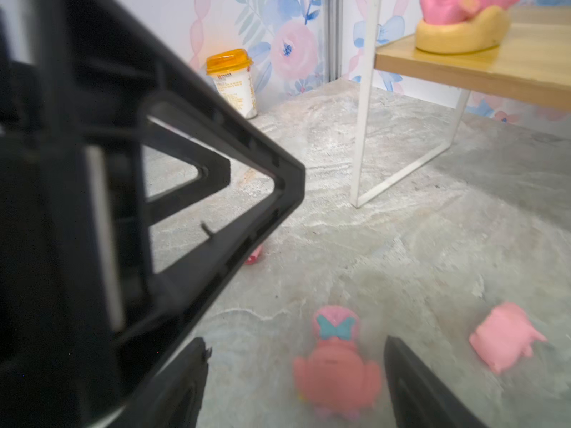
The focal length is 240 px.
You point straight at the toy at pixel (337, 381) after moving 2.3 cm to the right and 6.7 cm down.
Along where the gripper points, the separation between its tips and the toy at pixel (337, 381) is 2.9 cm.
